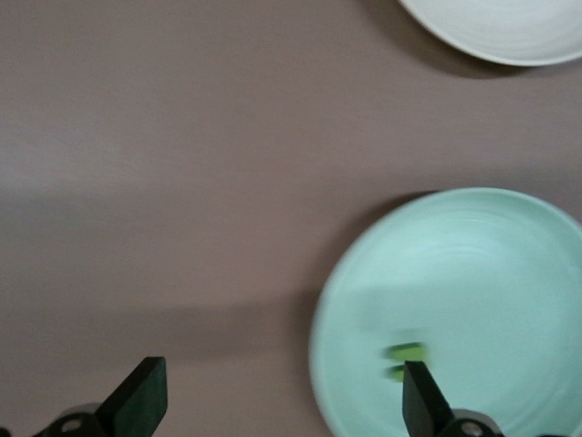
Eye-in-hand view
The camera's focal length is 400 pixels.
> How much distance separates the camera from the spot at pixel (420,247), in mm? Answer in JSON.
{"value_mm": 249}
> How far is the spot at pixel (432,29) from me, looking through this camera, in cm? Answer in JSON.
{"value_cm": 23.1}
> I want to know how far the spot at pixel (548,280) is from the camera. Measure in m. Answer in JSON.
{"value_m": 0.248}
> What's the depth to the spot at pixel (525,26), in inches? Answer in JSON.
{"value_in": 9.5}
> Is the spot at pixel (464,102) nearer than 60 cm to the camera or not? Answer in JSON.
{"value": true}
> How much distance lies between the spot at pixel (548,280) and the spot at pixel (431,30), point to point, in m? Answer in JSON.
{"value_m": 0.171}
